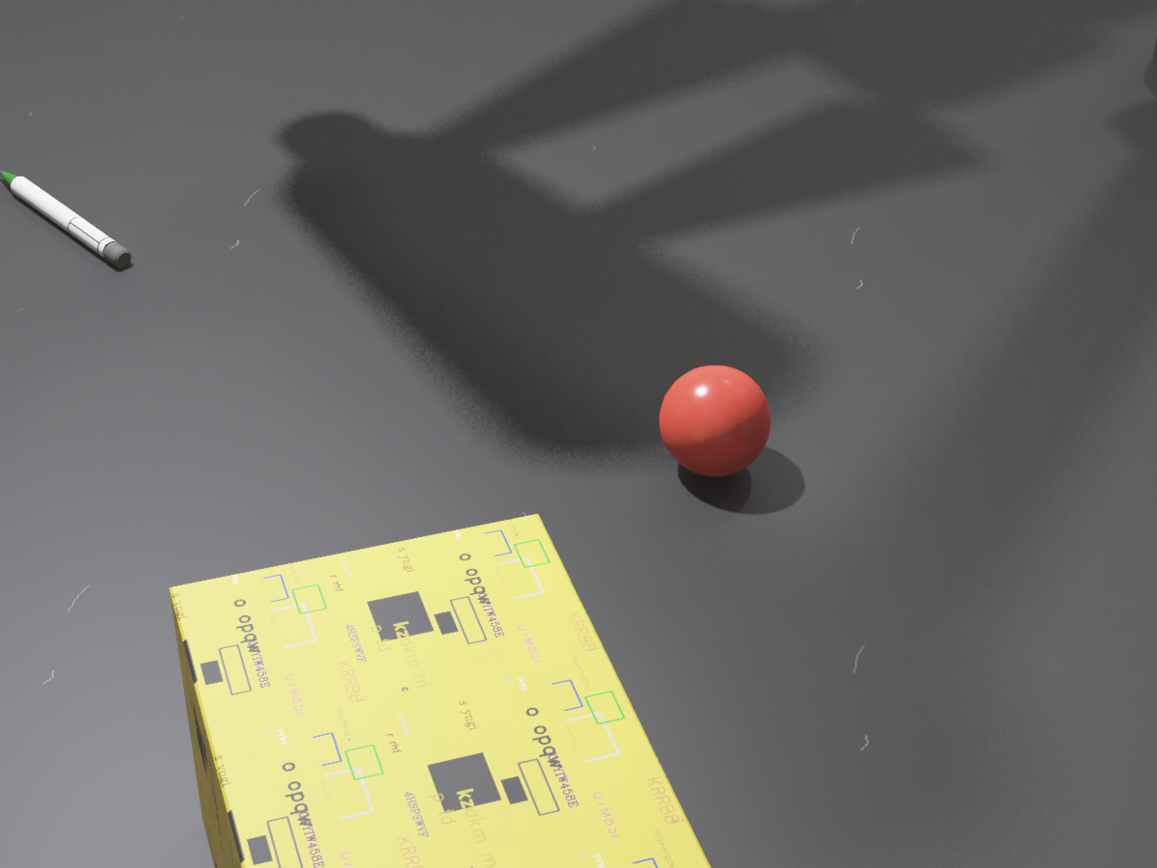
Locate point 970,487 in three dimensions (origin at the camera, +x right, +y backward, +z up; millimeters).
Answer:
(151, -809, -21)

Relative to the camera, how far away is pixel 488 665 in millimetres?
585

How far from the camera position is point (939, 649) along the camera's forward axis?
0.737 metres

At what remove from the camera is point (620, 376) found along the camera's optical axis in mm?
864

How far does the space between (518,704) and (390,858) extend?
6.3cm

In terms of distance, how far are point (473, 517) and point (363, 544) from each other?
0.043m

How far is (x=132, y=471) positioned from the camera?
81.1cm

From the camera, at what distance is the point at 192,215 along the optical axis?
3.149 ft

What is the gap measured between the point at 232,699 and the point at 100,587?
20.0 cm

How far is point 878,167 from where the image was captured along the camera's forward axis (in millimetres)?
1002

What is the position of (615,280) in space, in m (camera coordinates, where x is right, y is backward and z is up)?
(0.016, -0.921, 0.068)

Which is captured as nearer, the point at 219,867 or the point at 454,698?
the point at 454,698

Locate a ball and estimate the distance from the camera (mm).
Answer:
(714, 420), 784 mm

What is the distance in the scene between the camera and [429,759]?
21.92 inches

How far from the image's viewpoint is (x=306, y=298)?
0.907 m

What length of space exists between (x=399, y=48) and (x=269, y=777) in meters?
0.616

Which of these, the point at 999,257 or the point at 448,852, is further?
the point at 999,257

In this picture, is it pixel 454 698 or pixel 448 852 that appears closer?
pixel 448 852
